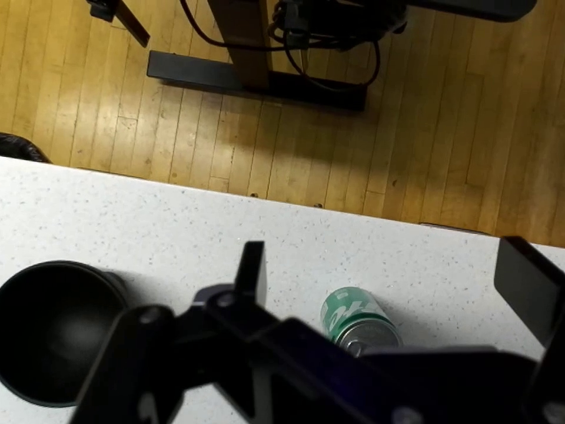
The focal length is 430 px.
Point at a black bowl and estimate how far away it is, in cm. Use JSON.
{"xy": [46, 333], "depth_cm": 39.7}
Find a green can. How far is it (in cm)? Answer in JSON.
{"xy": [354, 309], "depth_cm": 35.3}
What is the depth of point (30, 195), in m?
0.411
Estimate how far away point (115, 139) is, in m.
1.257
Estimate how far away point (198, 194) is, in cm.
42.2
